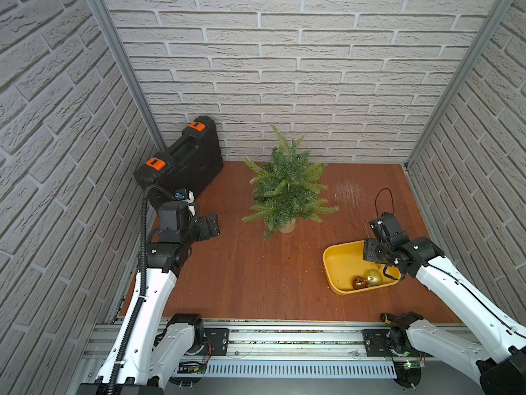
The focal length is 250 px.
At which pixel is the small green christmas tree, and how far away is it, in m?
(283, 191), 0.828 m
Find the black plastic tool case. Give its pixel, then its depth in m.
(190, 162), 0.935 m
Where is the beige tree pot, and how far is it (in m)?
(291, 226), 0.970 m
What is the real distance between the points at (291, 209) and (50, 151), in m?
0.628
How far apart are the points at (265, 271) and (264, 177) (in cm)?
34.3
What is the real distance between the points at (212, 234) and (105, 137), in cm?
48.3
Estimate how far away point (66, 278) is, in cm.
66.2
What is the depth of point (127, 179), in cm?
92.4
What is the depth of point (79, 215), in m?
0.704
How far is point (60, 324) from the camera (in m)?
0.651
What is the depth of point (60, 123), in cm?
63.8
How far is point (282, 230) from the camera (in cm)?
99.1
